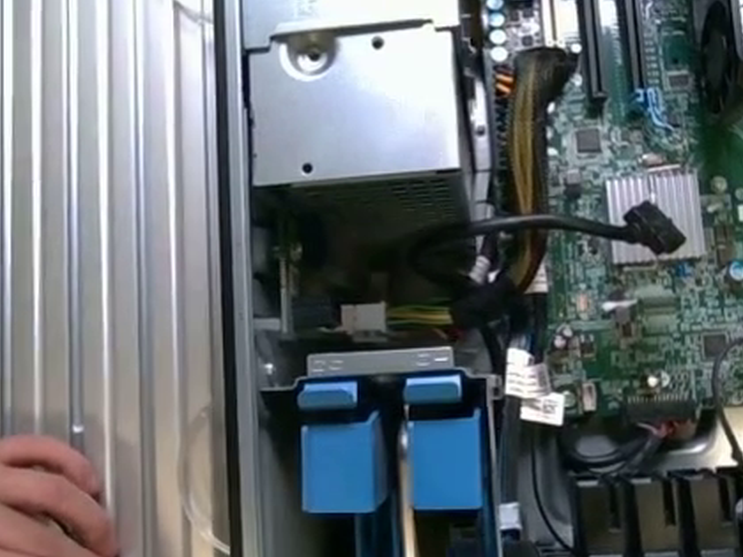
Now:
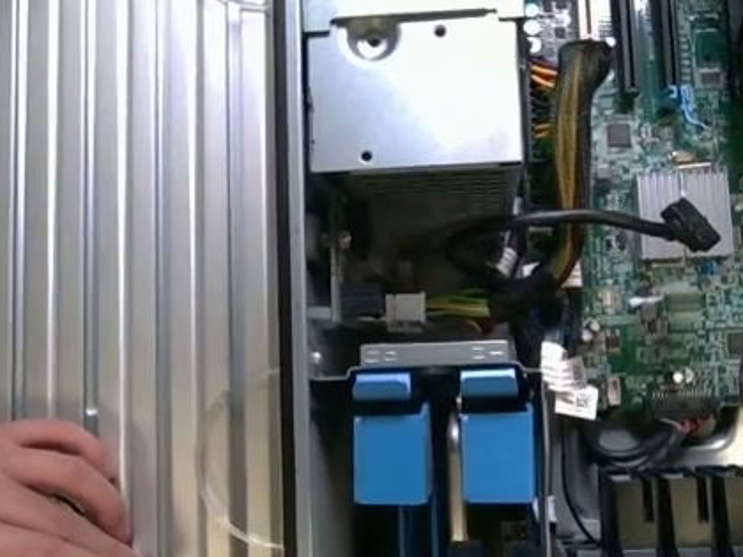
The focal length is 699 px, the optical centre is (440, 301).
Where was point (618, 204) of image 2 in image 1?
[589, 209]
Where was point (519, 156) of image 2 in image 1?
[458, 163]
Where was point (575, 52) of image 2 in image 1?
[529, 59]
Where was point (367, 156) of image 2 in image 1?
[307, 168]
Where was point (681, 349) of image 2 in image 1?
[657, 352]
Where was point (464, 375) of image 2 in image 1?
[409, 382]
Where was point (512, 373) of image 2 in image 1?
[456, 380]
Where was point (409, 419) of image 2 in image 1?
[356, 427]
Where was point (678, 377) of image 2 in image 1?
[652, 381]
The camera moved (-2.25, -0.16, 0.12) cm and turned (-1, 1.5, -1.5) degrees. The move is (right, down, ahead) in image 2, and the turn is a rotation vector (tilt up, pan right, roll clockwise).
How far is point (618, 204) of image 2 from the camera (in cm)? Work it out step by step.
In image 1: (589, 209)
Lens distortion: small
With the camera's turn undone = (589, 209) rotated by (1, -1.5, 1.5) degrees = (573, 201)
Shift in x = 573 − 618 = -45 px
Pixels from centre = 573 − 440 = 133 px
Depth = (focal length × move right − pixels from centre × move ahead) ÷ shift = (699 × (-2.25) − 133 × 0.12) ÷ (-45) = (-1572.75 − 15.96) ÷ (-45) = -1588.71 ÷ (-45) = 35.3 cm
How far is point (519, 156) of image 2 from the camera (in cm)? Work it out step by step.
In image 1: (458, 163)
Lens distortion: small
With the camera's turn undone = (458, 163) rotated by (1, -1.5, 1.5) degrees = (444, 151)
Shift in x = 444 − 519 = -75 px
Pixels from centre = 444 − 440 = 4 px
Depth = (focal length × move right − pixels from centre × move ahead) ÷ shift = (699 × (-2.25) − 4 × 0.12) ÷ (-75) = (-1572.75 − 0.48) ÷ (-75) = -1573.23 ÷ (-75) = 21.0 cm
